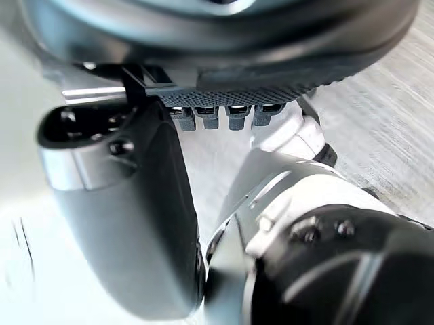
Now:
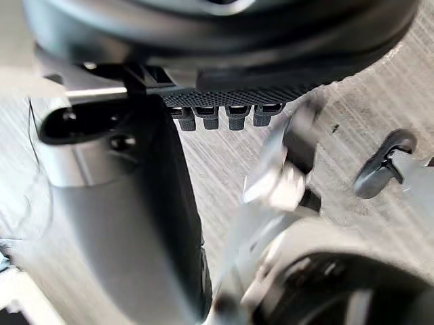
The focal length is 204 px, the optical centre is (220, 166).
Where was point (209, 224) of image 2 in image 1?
hidden
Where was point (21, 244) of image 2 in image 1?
[14, 307]
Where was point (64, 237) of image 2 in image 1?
[57, 299]
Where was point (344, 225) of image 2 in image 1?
hidden
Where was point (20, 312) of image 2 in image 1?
out of view
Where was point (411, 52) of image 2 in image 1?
[365, 106]
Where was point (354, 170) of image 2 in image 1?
hidden
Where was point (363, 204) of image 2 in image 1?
hidden
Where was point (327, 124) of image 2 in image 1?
hidden
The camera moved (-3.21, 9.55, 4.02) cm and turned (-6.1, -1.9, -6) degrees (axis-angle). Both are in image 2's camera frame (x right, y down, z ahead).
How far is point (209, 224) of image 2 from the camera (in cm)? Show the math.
In image 1: hidden, so can't triangulate
Estimated depth ≈ 76.2 cm
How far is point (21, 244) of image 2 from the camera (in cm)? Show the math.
In image 1: (14, 307)
Lens distortion: too large to triangulate
Estimated depth ≈ 122.8 cm
